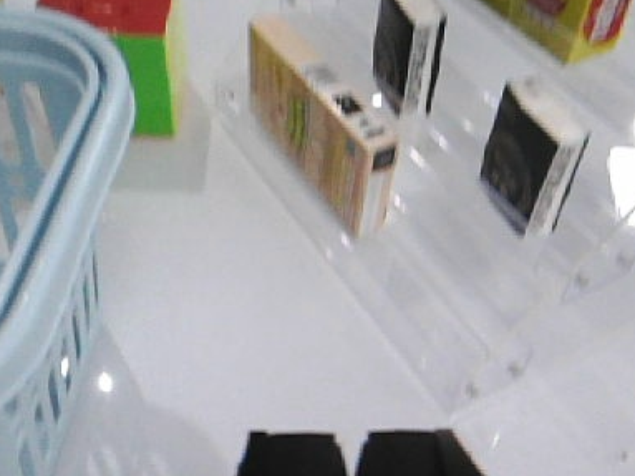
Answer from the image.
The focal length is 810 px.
How far back from the lens is the point at (277, 216), in centimetres?
56.1cm
What's the z-distance of the point at (410, 239) from the camera, in centimetres?
55.4cm
From this vantage point, how far off is the point at (101, 254), in centimetres?
52.7cm
Depth estimate for the point at (416, 90), please. Answer in centimetres.
51.0cm
